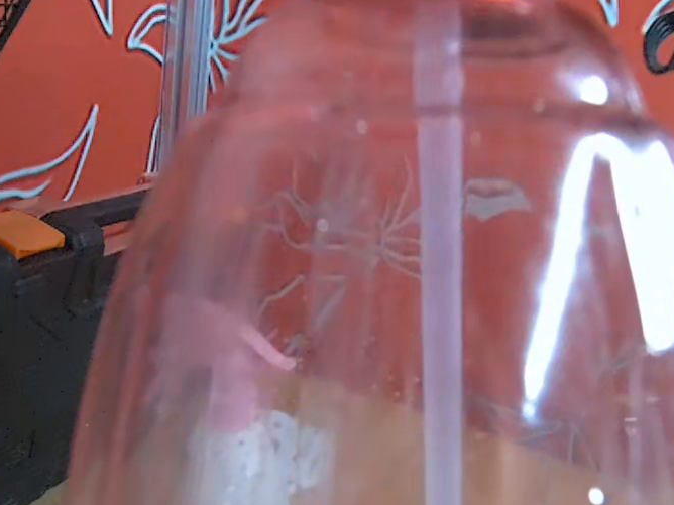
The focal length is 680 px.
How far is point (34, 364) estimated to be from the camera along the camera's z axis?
1.376ft

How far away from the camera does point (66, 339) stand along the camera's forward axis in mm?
436

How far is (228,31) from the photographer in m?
0.773

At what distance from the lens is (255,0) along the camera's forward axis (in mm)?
752

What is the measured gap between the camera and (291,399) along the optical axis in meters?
0.068

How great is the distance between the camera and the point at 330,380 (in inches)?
2.65
